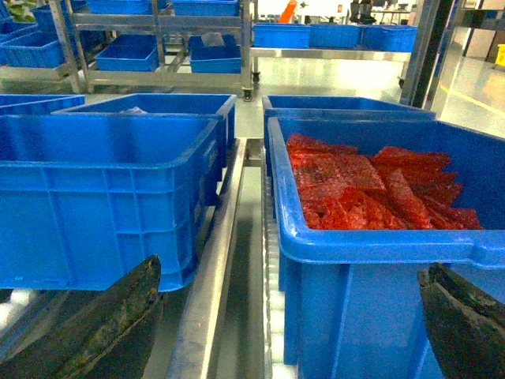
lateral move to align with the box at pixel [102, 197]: Left: 17 centimeters.
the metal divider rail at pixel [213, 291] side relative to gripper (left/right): Left.
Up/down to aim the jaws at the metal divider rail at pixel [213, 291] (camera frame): Down.
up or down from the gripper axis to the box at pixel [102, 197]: Down.
